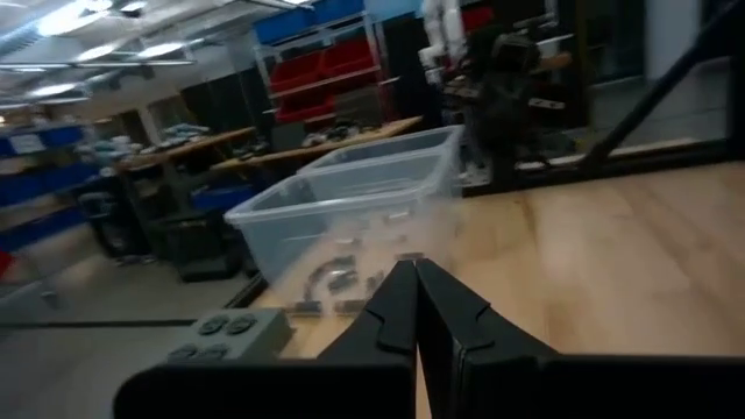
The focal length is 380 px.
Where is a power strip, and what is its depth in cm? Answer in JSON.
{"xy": [221, 332], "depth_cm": 41.0}
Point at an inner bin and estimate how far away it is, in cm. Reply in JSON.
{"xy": [338, 215], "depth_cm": 40.7}
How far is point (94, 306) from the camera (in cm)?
281.1
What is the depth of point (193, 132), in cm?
364.9
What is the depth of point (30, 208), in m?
3.416
